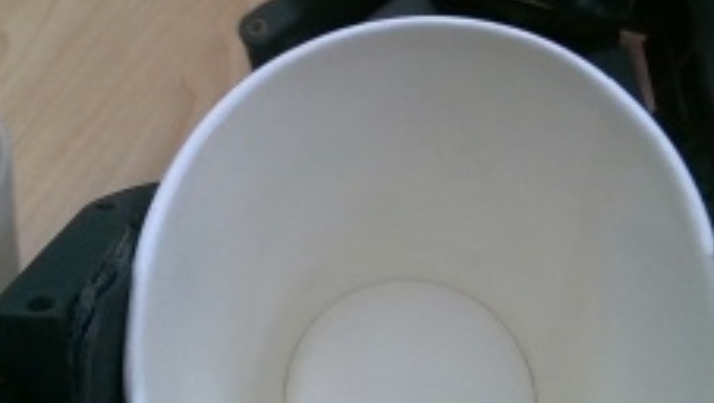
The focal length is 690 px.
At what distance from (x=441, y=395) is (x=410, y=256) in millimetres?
24

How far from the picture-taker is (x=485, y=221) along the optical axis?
0.11 meters

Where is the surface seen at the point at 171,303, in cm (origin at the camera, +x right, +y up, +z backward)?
(-2.2, -1.2, -8.0)

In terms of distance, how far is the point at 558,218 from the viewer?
9.7 centimetres

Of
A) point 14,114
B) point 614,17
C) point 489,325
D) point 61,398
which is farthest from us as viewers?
point 14,114

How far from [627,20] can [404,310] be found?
90 mm

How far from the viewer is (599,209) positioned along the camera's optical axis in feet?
0.30

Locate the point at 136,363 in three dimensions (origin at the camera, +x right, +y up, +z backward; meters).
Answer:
(-0.024, -0.018, -0.073)

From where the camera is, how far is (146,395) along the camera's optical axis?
7.3 cm

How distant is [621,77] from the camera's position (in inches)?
6.38

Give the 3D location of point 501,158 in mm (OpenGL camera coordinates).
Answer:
(20, 6, -96)

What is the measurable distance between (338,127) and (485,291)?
47 millimetres

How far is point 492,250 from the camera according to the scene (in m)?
0.11

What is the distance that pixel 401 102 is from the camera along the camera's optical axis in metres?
0.09

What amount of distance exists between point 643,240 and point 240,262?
5.2 centimetres

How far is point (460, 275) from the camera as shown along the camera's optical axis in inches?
4.85

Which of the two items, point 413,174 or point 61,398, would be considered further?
point 413,174

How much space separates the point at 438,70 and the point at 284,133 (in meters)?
0.02

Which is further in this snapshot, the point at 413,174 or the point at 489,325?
the point at 489,325

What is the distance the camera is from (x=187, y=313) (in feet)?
0.27

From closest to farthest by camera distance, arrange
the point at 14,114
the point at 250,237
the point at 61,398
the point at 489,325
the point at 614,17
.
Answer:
the point at 61,398, the point at 250,237, the point at 489,325, the point at 614,17, the point at 14,114

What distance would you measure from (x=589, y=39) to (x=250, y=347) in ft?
0.38

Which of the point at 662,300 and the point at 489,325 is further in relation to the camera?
the point at 489,325
